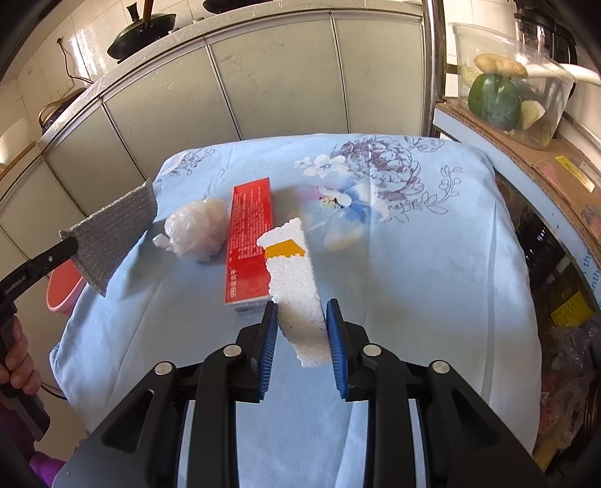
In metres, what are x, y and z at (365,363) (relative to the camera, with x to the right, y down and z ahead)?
(0.023, 0.041, 0.073)

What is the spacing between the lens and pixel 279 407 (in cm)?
12.3

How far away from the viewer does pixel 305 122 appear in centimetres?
73.5

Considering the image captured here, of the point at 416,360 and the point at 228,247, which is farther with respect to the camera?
the point at 228,247

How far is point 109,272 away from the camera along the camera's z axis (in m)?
0.182

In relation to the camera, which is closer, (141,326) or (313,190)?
(141,326)

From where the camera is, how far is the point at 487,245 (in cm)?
15.8

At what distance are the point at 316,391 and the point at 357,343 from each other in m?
0.070

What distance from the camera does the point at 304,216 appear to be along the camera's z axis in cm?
22.4

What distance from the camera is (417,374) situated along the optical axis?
0.067 meters

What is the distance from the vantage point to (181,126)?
24.15 inches

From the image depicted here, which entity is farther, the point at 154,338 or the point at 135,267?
the point at 135,267

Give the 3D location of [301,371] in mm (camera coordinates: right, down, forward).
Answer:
(0, 82, 137)

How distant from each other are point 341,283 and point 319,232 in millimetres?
55

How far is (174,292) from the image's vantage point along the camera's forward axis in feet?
0.641

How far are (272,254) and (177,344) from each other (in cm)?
11.4

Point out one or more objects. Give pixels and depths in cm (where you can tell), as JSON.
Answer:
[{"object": "pink bin", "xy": [62, 287]}, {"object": "red box", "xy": [248, 244], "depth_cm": 18.3}]
